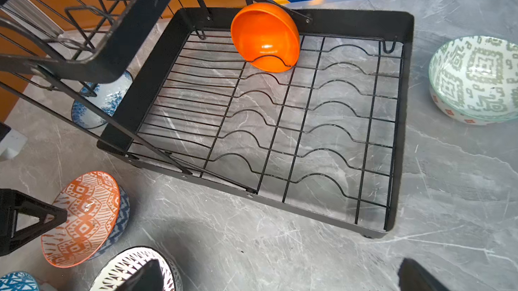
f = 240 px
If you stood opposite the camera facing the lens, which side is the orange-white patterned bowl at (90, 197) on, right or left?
right
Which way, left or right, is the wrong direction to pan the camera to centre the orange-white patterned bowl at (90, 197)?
right
